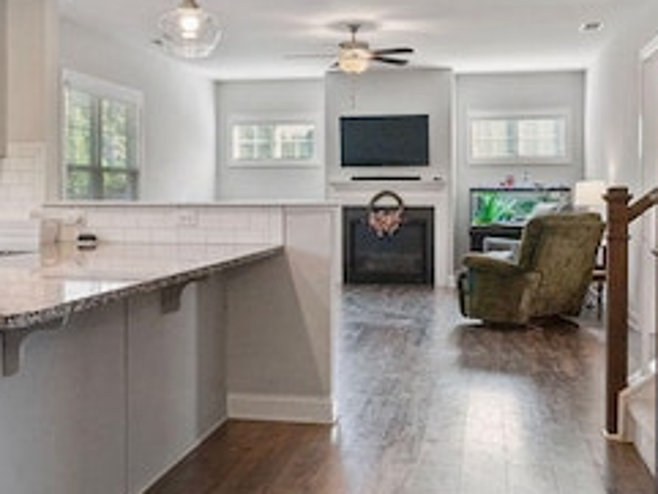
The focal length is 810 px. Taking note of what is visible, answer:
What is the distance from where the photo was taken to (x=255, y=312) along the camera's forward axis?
4.05m

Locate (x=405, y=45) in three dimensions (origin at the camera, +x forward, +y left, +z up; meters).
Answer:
(8.46, -0.81, 2.15)

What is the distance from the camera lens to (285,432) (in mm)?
3856

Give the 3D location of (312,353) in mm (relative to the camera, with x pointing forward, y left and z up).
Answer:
(4017, 79, -523)

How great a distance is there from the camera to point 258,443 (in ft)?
12.1

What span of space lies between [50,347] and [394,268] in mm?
7553

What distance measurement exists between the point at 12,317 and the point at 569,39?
7.34 meters

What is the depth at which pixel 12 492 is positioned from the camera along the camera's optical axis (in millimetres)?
2248

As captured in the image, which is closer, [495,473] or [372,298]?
[495,473]

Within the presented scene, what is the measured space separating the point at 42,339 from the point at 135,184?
6.64m

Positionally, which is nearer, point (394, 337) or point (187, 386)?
point (187, 386)

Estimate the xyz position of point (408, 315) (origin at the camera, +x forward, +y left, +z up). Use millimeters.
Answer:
(7465, -734, -622)

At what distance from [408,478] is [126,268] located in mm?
1377

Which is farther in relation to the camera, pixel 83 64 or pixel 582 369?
pixel 83 64

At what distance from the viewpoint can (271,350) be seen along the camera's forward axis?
13.3 ft

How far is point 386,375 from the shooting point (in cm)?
501

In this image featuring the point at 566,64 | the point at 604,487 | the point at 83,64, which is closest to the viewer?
the point at 604,487

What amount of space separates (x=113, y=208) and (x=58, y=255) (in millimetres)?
642

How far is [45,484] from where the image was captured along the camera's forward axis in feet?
7.93

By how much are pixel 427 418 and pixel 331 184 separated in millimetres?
6381

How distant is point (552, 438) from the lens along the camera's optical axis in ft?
12.2

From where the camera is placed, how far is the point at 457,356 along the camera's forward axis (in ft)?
18.3

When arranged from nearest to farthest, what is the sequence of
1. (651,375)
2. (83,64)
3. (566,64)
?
(651,375) < (83,64) < (566,64)
